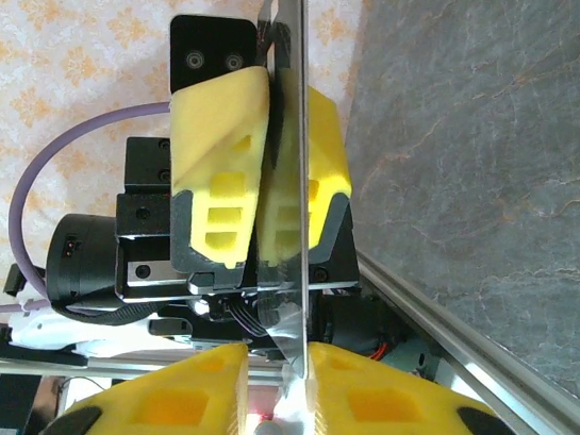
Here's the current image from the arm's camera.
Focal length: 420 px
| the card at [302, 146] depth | 3.5 in |
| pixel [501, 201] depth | 12.1 in |
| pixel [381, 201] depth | 19.2 in |
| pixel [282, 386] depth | 30.3 in |
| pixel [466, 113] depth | 14.1 in |
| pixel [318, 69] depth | 26.9 in |
